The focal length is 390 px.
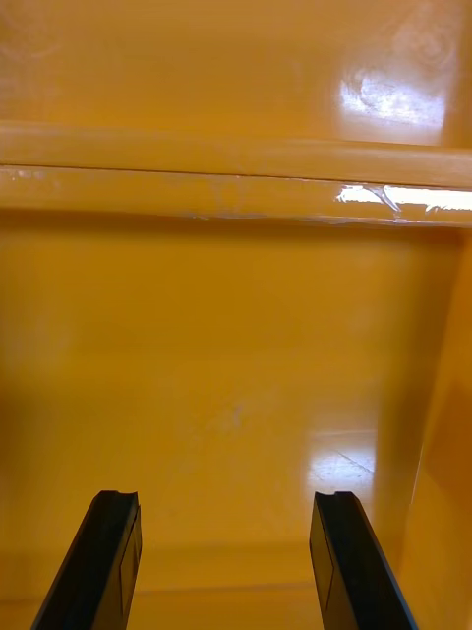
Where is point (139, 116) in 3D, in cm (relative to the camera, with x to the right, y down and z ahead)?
(-4.6, -10.2, 19.9)

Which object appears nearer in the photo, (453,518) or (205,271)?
(205,271)

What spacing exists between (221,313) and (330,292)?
6.7cm

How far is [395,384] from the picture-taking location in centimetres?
25.4

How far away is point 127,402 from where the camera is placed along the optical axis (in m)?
0.240

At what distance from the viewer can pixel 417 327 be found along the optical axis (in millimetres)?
245

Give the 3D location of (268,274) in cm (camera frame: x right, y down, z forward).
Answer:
(2.4, -2.4, 22.7)

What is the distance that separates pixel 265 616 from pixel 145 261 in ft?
0.864

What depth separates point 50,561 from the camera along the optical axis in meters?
0.265

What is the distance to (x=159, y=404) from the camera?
0.796 feet

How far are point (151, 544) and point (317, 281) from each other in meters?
0.213

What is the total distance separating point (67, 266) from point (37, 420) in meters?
0.099

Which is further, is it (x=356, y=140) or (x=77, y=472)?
(x=77, y=472)

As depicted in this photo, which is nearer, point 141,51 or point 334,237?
point 141,51

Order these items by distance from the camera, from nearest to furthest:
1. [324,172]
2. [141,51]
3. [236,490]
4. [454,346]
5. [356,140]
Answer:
[324,172] < [141,51] < [356,140] < [454,346] < [236,490]

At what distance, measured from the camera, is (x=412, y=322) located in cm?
24.4

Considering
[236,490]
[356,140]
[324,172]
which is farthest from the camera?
[236,490]

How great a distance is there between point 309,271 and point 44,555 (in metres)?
0.261

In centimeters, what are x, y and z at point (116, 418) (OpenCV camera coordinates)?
(-7.0, 6.5, 24.3)

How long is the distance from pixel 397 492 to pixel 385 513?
0.74 inches

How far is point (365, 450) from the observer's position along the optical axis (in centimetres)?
26.5

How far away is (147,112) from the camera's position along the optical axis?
19.9 cm

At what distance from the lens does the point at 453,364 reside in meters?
0.243
